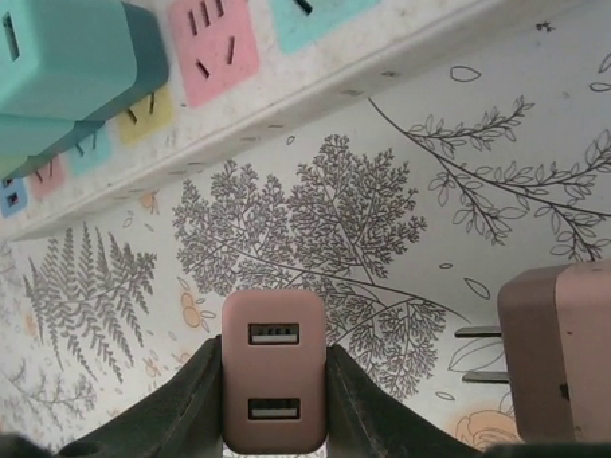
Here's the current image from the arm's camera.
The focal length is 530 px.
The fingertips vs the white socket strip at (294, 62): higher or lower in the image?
Lower.
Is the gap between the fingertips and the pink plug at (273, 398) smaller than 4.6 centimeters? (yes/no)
Yes.
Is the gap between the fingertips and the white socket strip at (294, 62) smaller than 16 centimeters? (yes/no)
Yes.
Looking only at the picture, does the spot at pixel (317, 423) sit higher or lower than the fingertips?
Lower.
